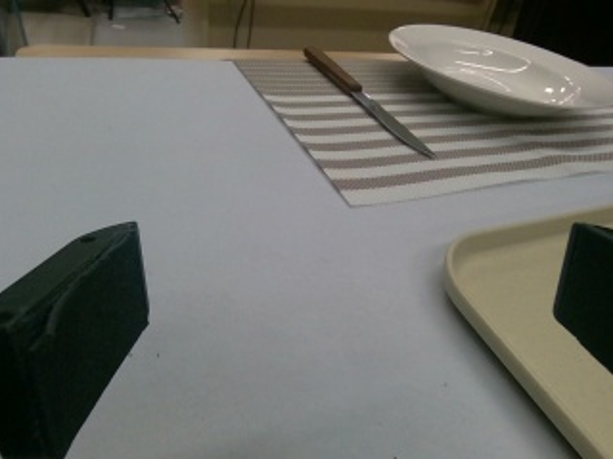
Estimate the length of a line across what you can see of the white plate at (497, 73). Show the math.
True span ≈ 18.6 cm
Opposite edges: (396, 49), (611, 103)
Span in the image = sqrt((611 - 396)^2 + (103 - 49)^2) = 222 px
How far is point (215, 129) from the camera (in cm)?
27.8
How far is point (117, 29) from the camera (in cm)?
234.4
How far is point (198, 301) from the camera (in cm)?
16.6
